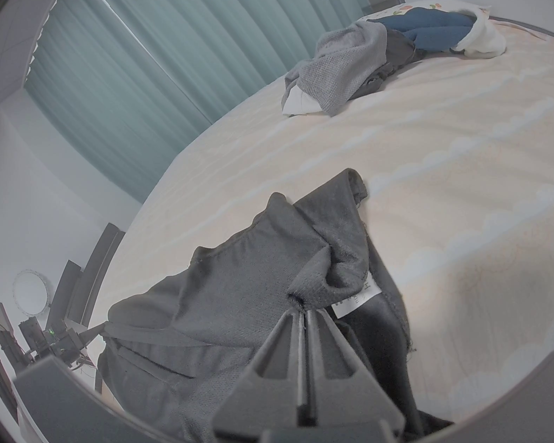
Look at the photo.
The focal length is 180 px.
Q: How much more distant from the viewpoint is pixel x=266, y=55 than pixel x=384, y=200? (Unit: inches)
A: That's about 36.8 inches.
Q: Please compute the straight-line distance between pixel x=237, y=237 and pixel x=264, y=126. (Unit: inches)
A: The distance is about 12.1 inches.
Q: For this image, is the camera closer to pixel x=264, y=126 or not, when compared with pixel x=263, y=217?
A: No
